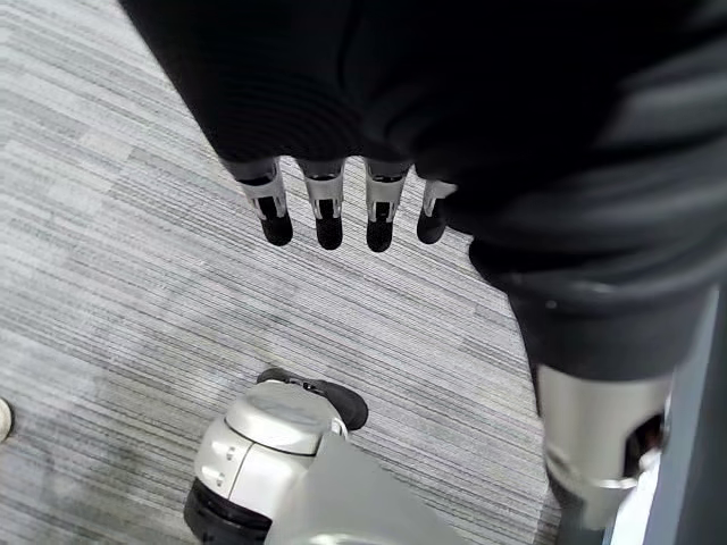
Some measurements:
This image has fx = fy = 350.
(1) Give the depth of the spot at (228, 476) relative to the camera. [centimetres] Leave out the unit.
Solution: 22.5
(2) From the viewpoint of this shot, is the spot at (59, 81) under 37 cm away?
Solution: No
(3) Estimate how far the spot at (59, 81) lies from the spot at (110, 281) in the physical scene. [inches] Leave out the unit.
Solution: 14.0
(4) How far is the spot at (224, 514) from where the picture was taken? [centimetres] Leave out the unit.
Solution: 22.8
